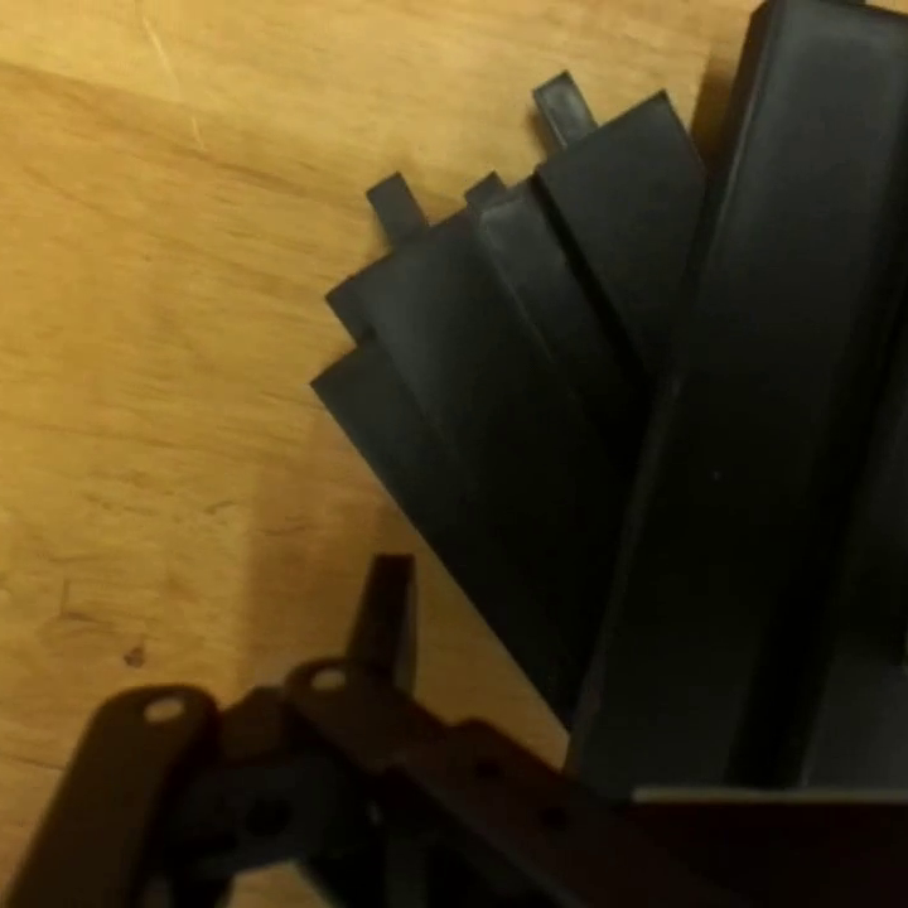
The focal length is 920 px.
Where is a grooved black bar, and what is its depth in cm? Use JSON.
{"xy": [764, 405], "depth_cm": 15.4}
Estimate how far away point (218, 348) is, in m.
0.197
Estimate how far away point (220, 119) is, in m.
0.186
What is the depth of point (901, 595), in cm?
15.9
